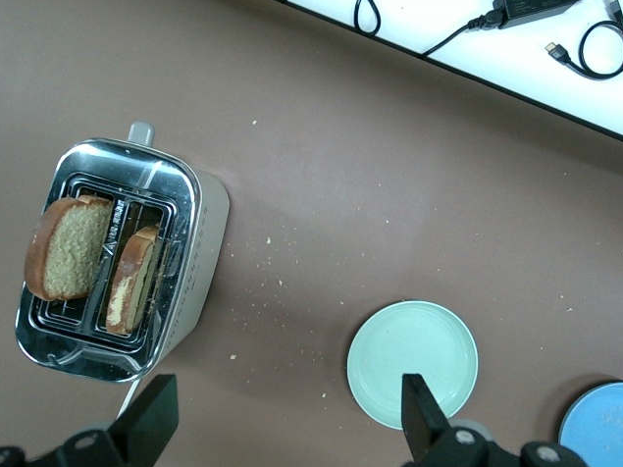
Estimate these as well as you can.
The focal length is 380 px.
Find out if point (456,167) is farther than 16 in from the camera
yep
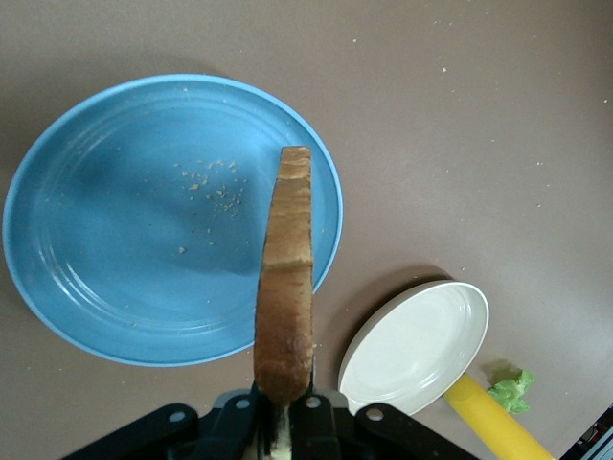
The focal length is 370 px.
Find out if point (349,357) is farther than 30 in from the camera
nope
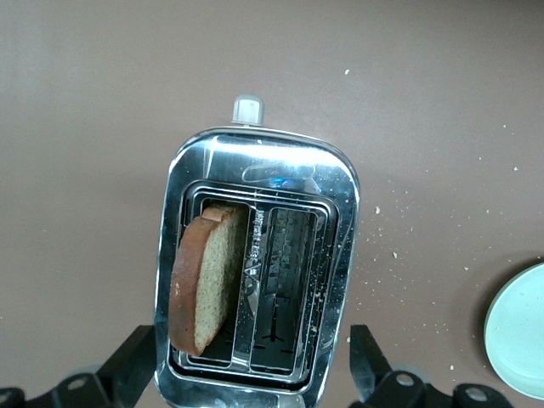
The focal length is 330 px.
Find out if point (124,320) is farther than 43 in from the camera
nope
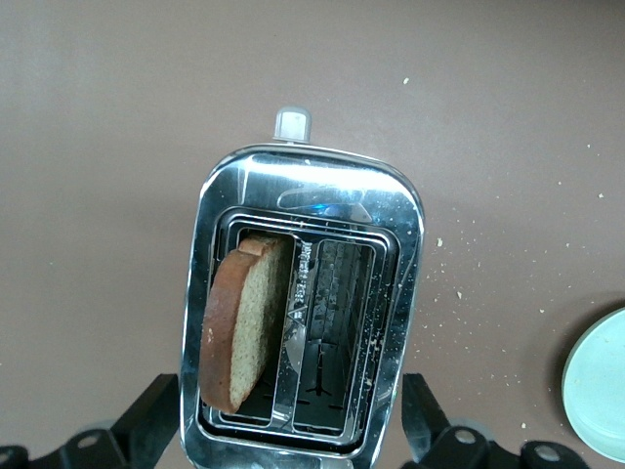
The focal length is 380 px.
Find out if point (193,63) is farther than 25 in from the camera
nope
